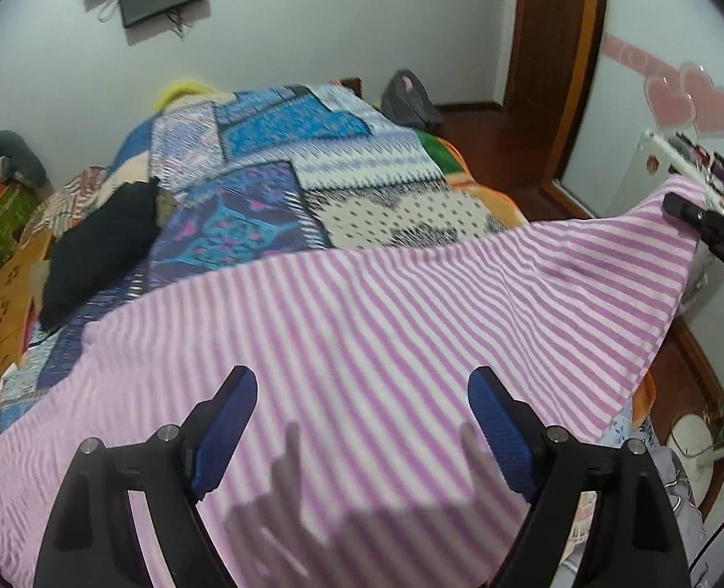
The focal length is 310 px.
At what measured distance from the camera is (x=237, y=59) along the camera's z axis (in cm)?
108.9

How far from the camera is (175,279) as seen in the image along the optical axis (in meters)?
0.27

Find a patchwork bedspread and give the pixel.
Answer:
[285,166]

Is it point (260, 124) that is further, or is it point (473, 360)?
point (260, 124)

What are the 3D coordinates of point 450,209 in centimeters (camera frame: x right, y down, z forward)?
(11.9, -11.4, 39.2)

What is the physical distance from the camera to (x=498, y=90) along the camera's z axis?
1794 mm

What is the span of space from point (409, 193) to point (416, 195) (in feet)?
0.04

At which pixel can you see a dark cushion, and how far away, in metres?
(99, 246), 0.318 metres

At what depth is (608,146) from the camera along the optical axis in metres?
0.82

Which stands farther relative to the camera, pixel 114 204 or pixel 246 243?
pixel 114 204

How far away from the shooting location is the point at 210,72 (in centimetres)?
107.8

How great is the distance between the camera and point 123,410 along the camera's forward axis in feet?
0.54

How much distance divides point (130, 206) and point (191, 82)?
123.5 cm

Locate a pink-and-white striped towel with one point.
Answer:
[370, 327]

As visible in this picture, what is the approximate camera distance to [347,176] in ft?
1.38

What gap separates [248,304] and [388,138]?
0.39m

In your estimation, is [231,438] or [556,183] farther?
[556,183]

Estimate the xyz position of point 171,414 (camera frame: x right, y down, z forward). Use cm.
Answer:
(-12.4, 7.9, 16.3)

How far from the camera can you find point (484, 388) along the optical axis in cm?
10.1

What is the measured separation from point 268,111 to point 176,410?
0.63 m
